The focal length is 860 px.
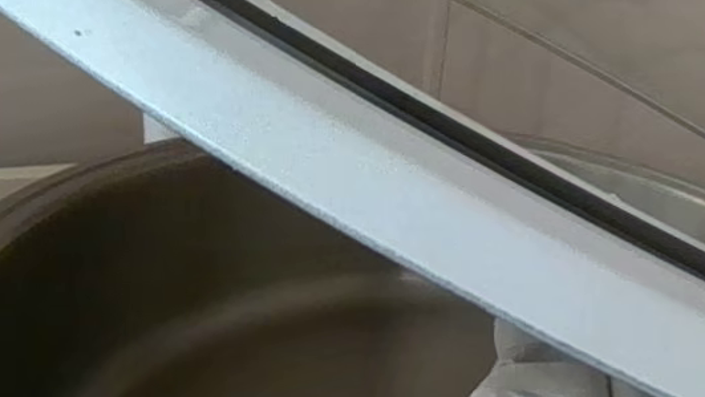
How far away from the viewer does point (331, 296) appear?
39.1 centimetres

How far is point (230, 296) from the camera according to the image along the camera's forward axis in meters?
0.370

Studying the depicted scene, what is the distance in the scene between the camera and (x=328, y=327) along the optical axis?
0.385 meters

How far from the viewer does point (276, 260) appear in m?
0.376
